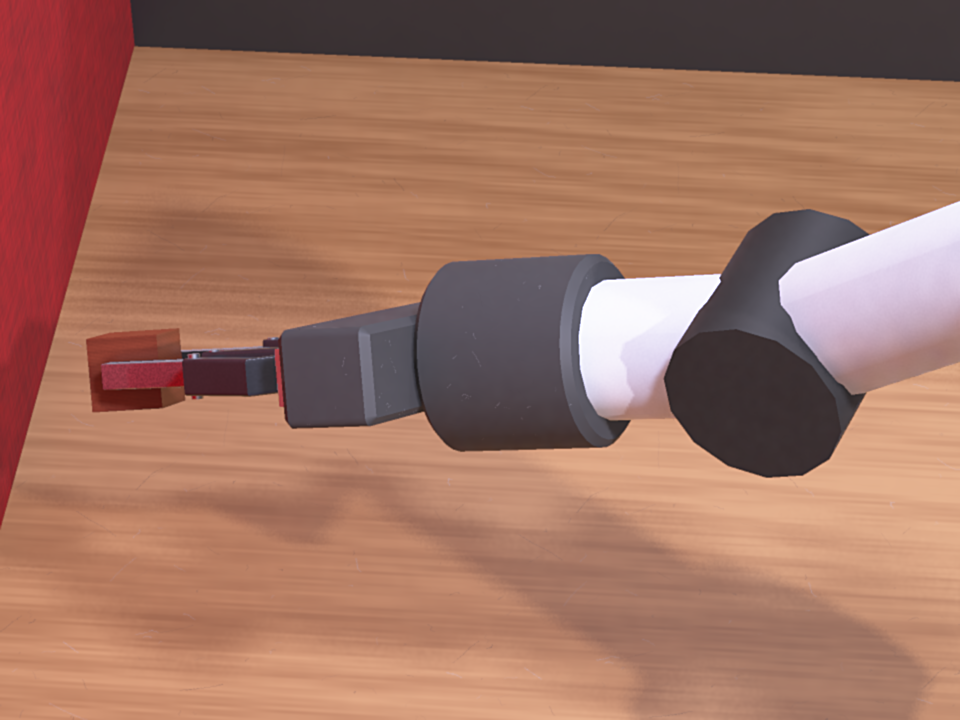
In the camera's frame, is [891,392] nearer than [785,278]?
No

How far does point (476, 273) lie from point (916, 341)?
0.184 meters

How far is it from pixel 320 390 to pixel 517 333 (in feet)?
0.240

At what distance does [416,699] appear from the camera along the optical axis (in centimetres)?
140.4

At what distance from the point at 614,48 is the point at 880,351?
60.6 cm

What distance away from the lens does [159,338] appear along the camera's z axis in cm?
130.6

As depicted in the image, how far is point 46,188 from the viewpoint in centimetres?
154.5

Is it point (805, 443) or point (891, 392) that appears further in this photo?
point (891, 392)

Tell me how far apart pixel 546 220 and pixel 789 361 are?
48.9 cm

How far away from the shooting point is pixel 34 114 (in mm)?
1511

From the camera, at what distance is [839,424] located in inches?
45.97

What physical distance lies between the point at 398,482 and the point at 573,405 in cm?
30.3

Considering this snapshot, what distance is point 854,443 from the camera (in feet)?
4.977

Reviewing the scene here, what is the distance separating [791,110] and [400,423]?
11.78 inches

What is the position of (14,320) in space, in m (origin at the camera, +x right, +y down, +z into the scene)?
(-0.204, -0.017, 1.490)

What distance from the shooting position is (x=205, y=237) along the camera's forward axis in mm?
1631

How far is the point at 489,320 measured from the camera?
3.996ft

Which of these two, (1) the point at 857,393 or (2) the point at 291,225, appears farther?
(2) the point at 291,225

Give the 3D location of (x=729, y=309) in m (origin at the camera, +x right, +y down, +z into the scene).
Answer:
(0.086, -0.017, 1.173)

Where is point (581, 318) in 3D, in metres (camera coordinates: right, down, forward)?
(0.036, -0.015, 1.214)

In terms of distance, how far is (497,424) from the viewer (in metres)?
1.226
